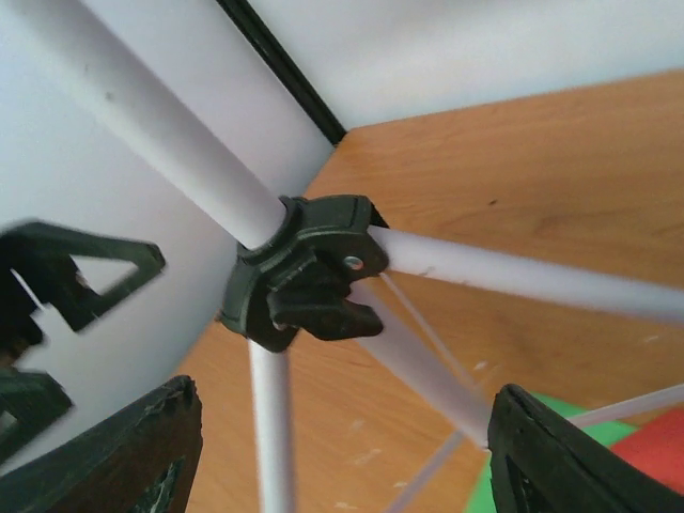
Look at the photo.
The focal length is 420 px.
**Estimate the distance between the camera and the hub near column 305, row 273. Answer in metres.**
About 0.131 metres.

**Distance between the spot at pixel column 470, row 383 and the hub near column 305, row 273 please
Answer in metres.**
About 0.244 metres.

**Which of the spot at pixel column 470, row 383 and the spot at pixel column 581, row 401 is at the greater distance from the camera?**
The spot at pixel column 470, row 383.

**Roughly how far is the spot at pixel column 628, row 407 from the spot at pixel column 581, row 401 in the actual scene, in metres?**
About 0.027 metres.

**If you stretched a string from the spot at pixel column 98, row 203 straight to the spot at pixel column 470, row 22, how long would it be, in metres?**
About 0.546 metres.

**Looking at this photo, would you say the spot at pixel column 628, row 407 is nearer to the camera than the spot at pixel column 51, row 125? (yes/no)**
Yes.

